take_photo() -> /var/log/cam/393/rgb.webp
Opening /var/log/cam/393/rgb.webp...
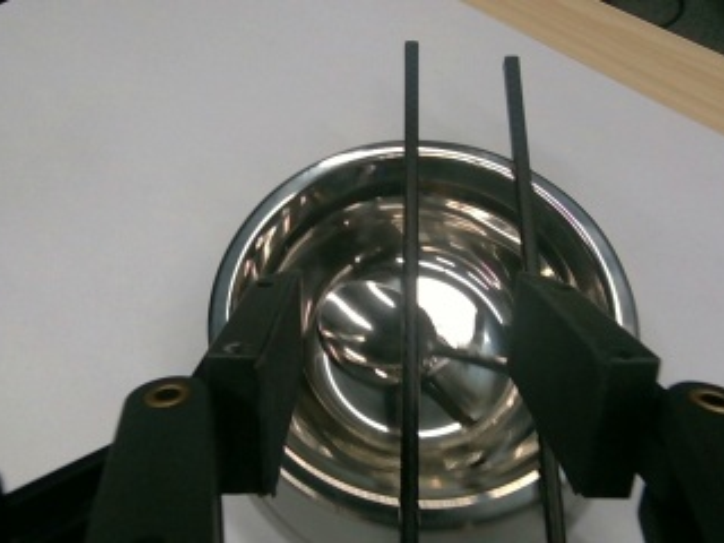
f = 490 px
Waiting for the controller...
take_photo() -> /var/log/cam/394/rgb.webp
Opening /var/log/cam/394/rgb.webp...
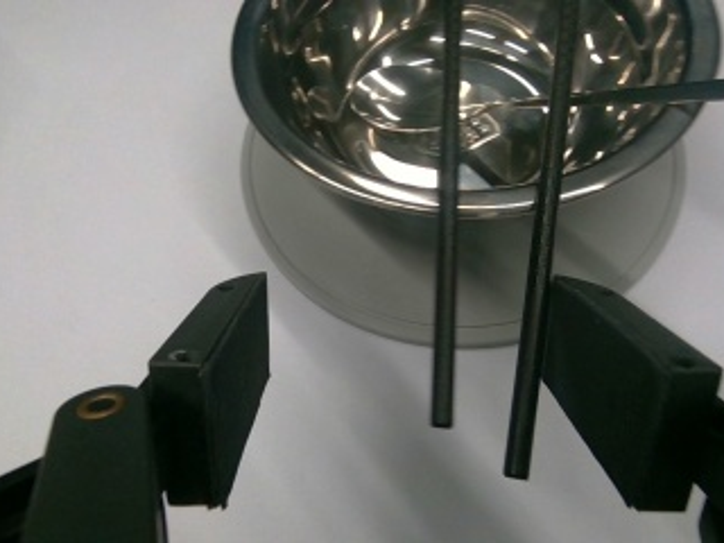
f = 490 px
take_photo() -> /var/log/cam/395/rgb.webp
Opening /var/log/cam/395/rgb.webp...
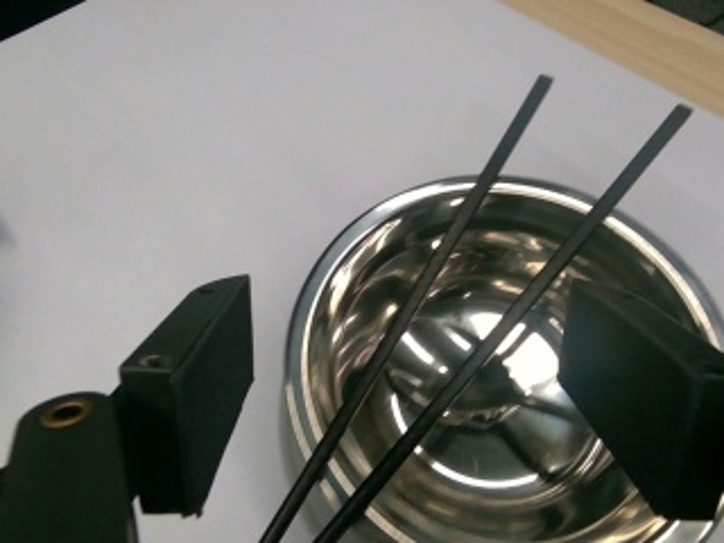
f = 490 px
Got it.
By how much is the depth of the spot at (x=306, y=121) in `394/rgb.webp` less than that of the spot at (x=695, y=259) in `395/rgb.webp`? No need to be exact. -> 6 centimetres
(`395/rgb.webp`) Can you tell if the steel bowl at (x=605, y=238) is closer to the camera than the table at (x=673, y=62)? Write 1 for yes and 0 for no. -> 1
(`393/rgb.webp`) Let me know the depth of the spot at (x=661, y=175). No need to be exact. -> 25 centimetres
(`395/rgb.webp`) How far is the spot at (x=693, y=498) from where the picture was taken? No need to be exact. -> 7 centimetres
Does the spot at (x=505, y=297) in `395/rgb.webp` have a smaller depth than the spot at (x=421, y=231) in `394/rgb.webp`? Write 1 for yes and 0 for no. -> 0
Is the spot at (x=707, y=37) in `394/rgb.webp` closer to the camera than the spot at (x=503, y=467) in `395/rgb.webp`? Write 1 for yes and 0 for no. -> 1
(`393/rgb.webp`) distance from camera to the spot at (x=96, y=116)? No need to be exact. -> 28 centimetres
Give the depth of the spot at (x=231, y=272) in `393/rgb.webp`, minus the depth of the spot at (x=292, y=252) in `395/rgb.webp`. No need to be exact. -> -7 centimetres
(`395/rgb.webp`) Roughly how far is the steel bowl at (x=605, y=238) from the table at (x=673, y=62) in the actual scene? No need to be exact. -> 22 centimetres
